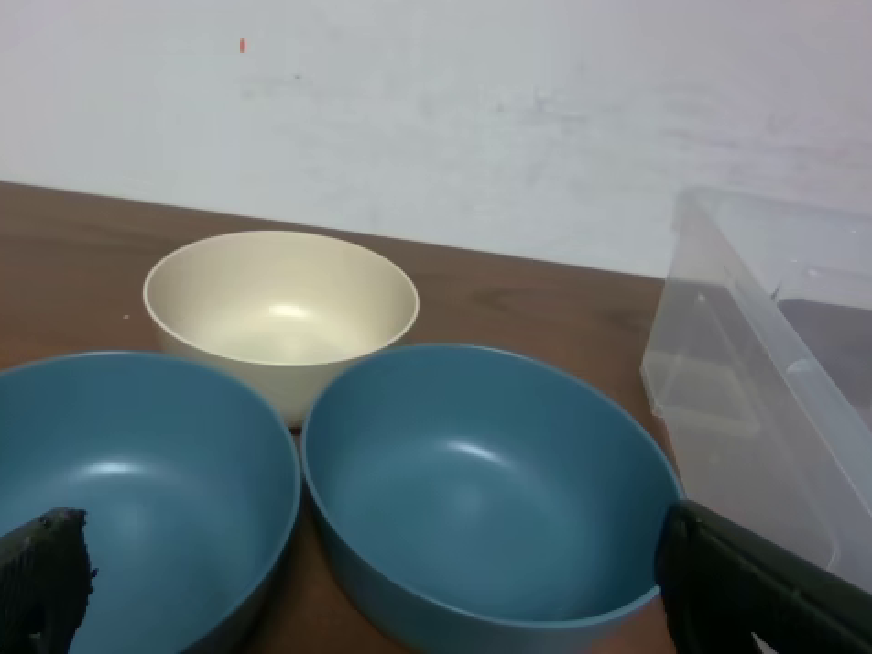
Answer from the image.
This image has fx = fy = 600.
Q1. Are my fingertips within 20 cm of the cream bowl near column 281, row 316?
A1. no

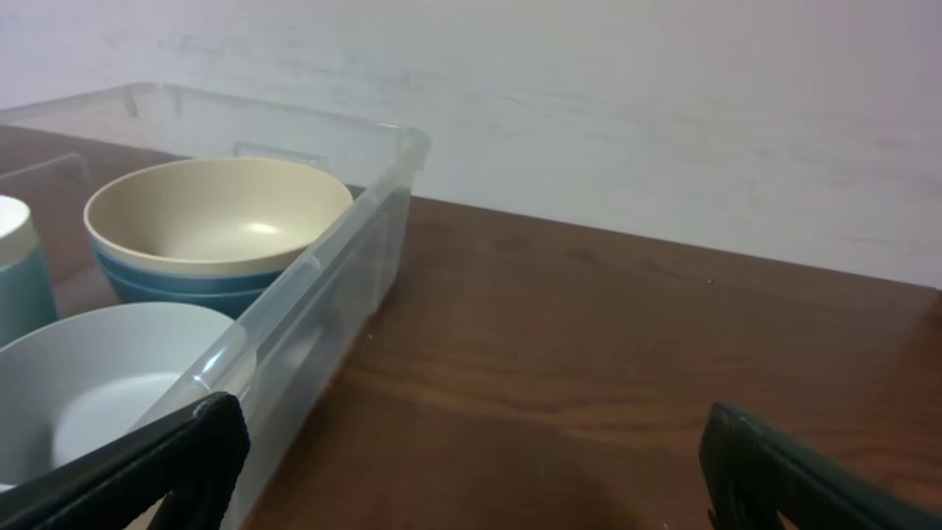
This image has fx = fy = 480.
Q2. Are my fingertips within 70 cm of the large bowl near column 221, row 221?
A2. yes

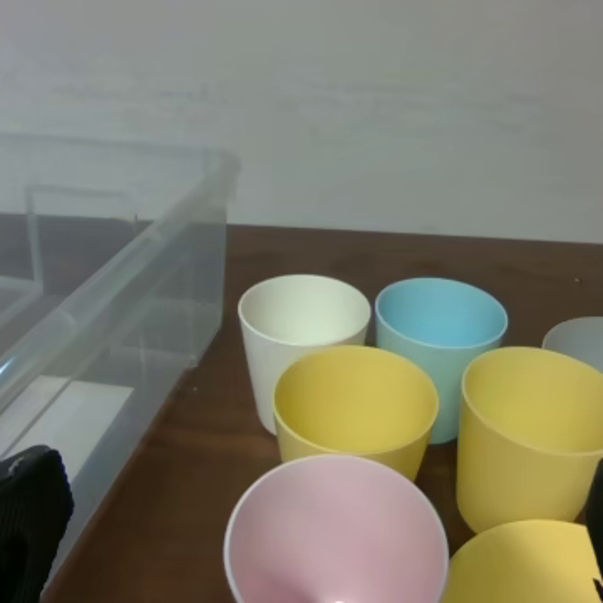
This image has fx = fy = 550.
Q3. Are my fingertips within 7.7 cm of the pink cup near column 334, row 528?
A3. no

